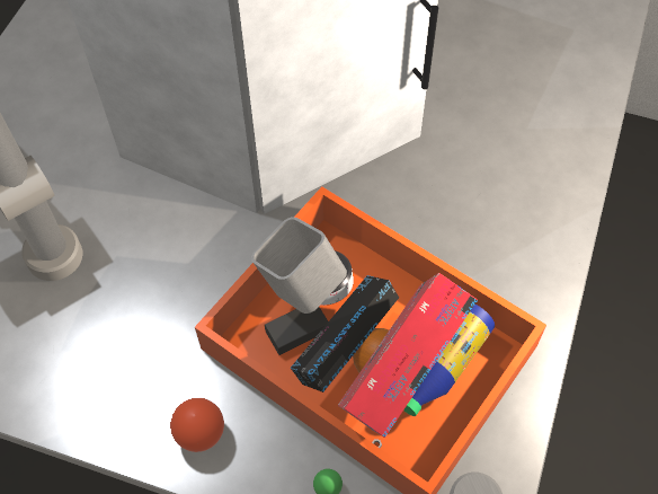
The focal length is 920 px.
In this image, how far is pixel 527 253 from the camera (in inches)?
57.13

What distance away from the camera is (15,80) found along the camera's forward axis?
5.374 feet

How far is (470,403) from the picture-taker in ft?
4.333

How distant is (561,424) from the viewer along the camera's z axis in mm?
1975

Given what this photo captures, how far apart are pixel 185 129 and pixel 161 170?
0.539ft

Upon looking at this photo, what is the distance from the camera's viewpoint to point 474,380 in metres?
1.338

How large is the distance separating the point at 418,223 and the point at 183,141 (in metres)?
0.394

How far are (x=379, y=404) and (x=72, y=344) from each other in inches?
20.38

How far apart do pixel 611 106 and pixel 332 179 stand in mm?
512

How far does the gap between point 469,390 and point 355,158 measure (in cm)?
42.6

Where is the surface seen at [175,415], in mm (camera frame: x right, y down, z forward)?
(-209, 229, 1254)

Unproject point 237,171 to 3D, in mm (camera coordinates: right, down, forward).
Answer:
(-141, -115, 1412)

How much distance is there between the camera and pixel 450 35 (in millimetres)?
1689

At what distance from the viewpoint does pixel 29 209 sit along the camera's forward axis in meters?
1.285

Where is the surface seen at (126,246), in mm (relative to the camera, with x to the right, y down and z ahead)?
(-320, -1, 1462)

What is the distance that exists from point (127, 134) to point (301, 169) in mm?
285

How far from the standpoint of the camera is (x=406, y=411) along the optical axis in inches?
50.91

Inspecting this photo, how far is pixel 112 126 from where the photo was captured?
1.478 m
